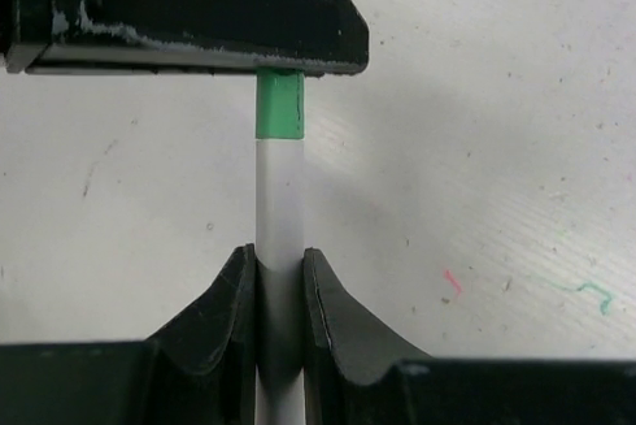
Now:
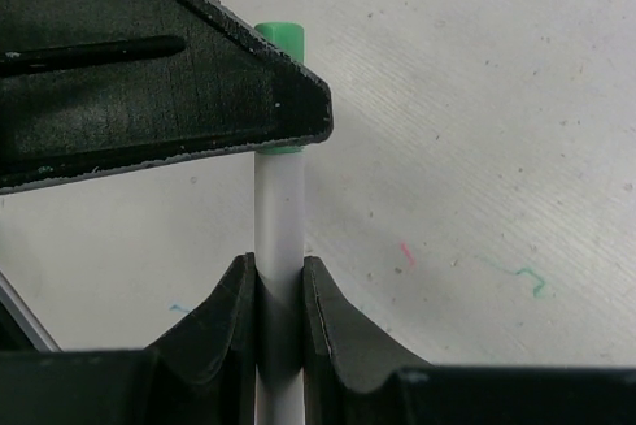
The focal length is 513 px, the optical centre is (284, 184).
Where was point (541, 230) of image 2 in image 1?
[597, 240]
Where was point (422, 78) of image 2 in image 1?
[444, 97]
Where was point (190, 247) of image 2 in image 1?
hidden
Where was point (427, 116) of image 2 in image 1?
[455, 134]
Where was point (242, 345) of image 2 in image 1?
on the gripper
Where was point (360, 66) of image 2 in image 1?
[377, 92]
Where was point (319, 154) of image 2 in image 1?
[344, 184]
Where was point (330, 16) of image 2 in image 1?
hidden
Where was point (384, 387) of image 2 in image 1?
on the gripper
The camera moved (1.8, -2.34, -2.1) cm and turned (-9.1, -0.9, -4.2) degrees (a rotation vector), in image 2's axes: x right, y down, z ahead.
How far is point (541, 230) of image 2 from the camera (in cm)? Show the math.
Same point in image 1: (597, 240)
Lens distortion: small
Corrected for the turn = (597, 240) rotated by (9.1, 0.9, 4.2) degrees = (604, 182)
Parallax in x = 604 - 541 = 63 px
Pixels from centre = 604 - 284 = 320 px
Depth = (focal length × move right - pixels from centre × move ahead) / parallax = (513 × 1.8 - 320 × (-2.1)) / 63 = (923.4 - (-672)) / 63 = 1595.4 / 63 = 25.3 cm
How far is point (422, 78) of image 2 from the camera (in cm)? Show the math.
Same point in image 1: (444, 97)
Lens distortion: small
Corrected for the turn = (444, 97) rotated by (9.1, 0.9, 4.2) degrees = (469, 23)
Parallax in y = 23 - 78 = -55 px
Pixels from centre = 23 - 184 = -161 px
Depth = (focal length × move down - pixels from centre × move ahead) / parallax = (513 × (-2.34) - (-161) × (-2.1)) / (-55) = (-1200.42 - 338.1) / (-55) = -1538.52 / (-55) = 28.0 cm
